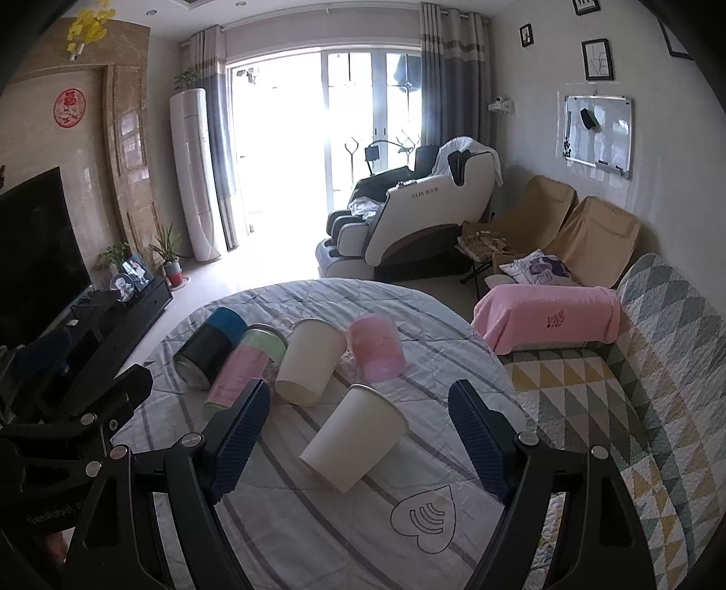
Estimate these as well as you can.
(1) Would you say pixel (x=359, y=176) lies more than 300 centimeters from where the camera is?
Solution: Nope.
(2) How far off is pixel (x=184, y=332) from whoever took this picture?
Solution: 41.2 centimeters.
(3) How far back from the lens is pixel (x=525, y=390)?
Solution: 68.4 centimeters.
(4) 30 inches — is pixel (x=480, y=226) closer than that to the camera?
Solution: Nope.
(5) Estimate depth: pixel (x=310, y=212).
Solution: 308.6 centimeters.
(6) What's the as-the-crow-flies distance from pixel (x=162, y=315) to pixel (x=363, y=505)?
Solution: 204.4 centimeters.
